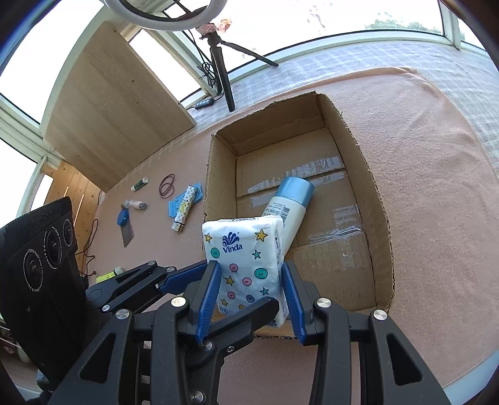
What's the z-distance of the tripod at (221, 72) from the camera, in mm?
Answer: about 324 mm
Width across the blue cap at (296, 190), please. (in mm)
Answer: about 38 mm
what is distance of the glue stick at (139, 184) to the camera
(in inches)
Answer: about 17.8 in
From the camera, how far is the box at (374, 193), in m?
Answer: about 0.133 m
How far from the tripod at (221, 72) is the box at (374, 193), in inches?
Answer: about 15.1 in
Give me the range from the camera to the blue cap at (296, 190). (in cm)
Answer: about 20.1 cm
